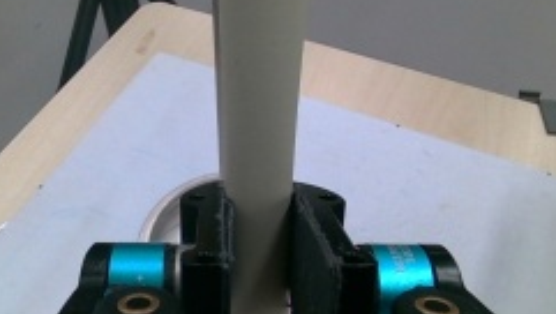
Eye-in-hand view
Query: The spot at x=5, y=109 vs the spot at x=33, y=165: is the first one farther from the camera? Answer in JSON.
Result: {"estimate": true}
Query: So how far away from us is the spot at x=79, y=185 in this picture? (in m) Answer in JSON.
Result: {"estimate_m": 0.406}
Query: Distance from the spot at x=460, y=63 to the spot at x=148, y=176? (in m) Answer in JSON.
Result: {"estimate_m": 1.300}
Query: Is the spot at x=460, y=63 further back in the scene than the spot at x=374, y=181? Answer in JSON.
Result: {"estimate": true}
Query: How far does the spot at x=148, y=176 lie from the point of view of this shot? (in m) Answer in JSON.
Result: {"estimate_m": 0.419}
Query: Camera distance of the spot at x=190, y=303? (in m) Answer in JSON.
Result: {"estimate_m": 0.074}
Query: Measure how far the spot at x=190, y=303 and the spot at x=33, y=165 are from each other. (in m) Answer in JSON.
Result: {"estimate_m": 0.422}
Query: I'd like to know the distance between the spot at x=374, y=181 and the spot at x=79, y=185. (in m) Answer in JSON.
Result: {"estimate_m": 0.248}
